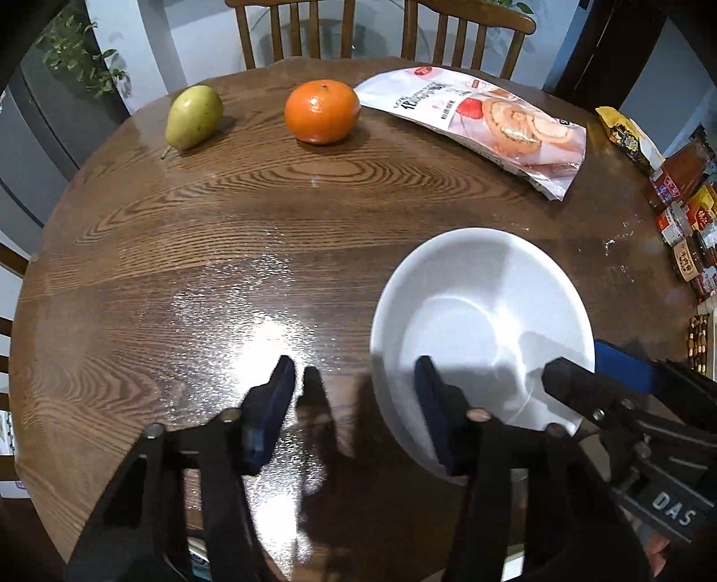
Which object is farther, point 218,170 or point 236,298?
point 218,170

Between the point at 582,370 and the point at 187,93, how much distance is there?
1.092 feet

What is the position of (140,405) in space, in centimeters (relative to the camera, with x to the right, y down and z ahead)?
(-13.9, 7.1, 12.1)

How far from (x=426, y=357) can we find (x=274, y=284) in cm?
9.5

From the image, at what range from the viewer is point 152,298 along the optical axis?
0.483 ft

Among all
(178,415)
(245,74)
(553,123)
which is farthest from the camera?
(245,74)

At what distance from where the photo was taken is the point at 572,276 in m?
0.17

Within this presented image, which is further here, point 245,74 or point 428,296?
point 245,74

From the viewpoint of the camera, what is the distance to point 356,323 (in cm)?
14.9

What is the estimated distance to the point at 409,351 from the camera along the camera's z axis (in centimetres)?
13.5

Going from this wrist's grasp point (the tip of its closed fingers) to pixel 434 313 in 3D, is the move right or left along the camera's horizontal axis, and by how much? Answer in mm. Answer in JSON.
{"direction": "right", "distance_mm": 39}

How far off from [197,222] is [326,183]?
0.324ft

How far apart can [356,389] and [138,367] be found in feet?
0.46

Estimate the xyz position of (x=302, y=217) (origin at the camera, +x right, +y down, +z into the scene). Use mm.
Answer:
(-38, -49, 173)

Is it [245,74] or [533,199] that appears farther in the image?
[245,74]

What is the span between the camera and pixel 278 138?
20.4cm

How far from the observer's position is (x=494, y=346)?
0.14 metres

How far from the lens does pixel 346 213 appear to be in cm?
17.6

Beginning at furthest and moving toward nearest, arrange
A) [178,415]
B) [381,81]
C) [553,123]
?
1. [381,81]
2. [553,123]
3. [178,415]

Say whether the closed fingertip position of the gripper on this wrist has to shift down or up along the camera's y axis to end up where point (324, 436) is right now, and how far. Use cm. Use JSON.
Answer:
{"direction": "down", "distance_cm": 3.8}

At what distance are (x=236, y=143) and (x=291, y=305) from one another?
16.7 centimetres

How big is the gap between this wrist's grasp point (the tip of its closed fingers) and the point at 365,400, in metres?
0.02

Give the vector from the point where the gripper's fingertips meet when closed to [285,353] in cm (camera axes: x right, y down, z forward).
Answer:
(-4.0, -0.3, 1.0)

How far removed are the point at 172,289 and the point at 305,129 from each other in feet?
0.48

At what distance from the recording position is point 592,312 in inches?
6.23

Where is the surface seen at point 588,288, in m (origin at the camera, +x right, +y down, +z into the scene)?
(0.184, -0.003, 0.166)

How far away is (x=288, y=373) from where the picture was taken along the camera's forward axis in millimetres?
105
